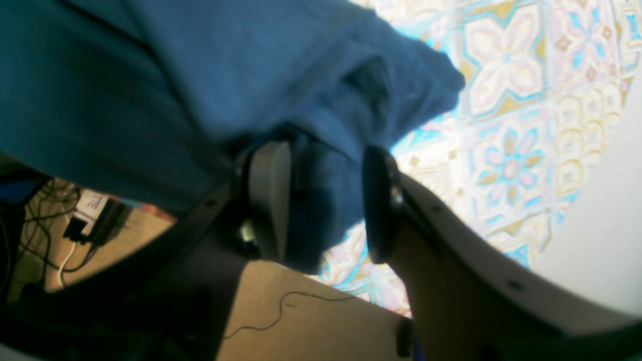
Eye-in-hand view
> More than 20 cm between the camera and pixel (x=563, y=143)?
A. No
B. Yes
B. Yes
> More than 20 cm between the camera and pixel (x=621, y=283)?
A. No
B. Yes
B. Yes
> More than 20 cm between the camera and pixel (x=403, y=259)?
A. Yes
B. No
B. No
